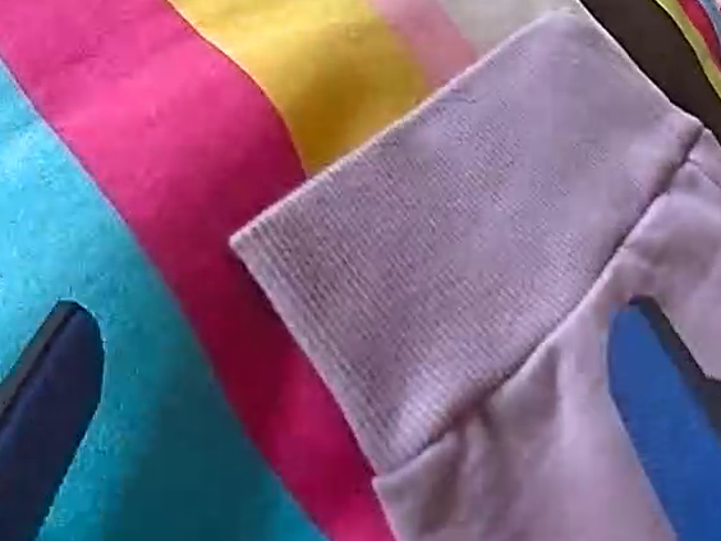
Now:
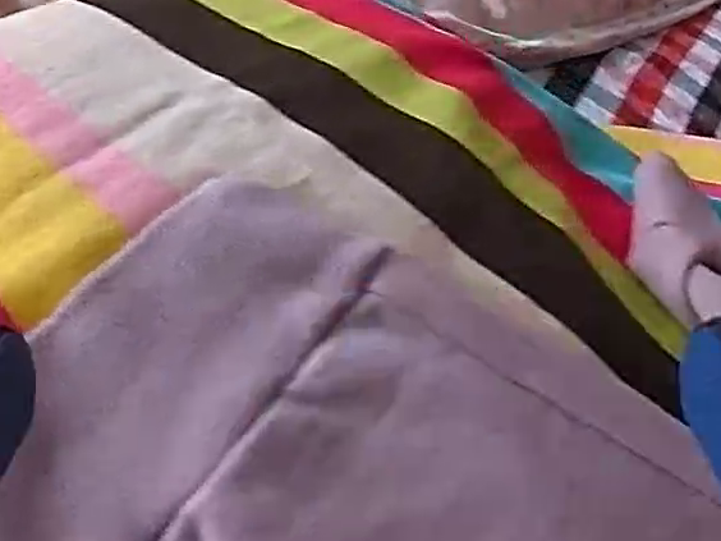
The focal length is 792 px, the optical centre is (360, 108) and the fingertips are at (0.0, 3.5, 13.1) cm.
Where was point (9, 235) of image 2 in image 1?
[249, 5]
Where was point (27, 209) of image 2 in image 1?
out of view
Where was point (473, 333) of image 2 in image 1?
out of view
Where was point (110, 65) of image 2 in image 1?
out of view
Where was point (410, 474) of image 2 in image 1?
[715, 342]
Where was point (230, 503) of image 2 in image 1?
[593, 340]
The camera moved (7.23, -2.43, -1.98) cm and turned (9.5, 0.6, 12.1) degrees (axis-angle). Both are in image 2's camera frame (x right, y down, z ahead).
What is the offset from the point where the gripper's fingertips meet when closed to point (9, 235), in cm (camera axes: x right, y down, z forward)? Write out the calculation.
Match in image 1: (249, 5)
Lens distortion: too large to triangulate
Depth by eye ≈ 21.5 cm
Right of the camera ≈ -10.4 cm
Down from the camera ≈ 3.7 cm
From the fingertips = (right, down, depth) - fingertips = (-10.4, 3.7, 21.5) - (0.0, 3.5, 13.1) = (-10.4, 0.2, 8.4) cm
Between the fingers? no
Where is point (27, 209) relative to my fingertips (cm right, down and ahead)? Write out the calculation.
Match in image 1: out of view, so can't triangulate
Depth by eye ≈ 22.4 cm
Right of the camera ≈ -10.1 cm
Down from the camera ≈ 3.0 cm
From the fingertips = (right, down, depth) - fingertips = (-10.1, 3.0, 22.4) - (0.0, 3.5, 13.1) = (-10.1, -0.5, 9.3) cm
Between the fingers? no
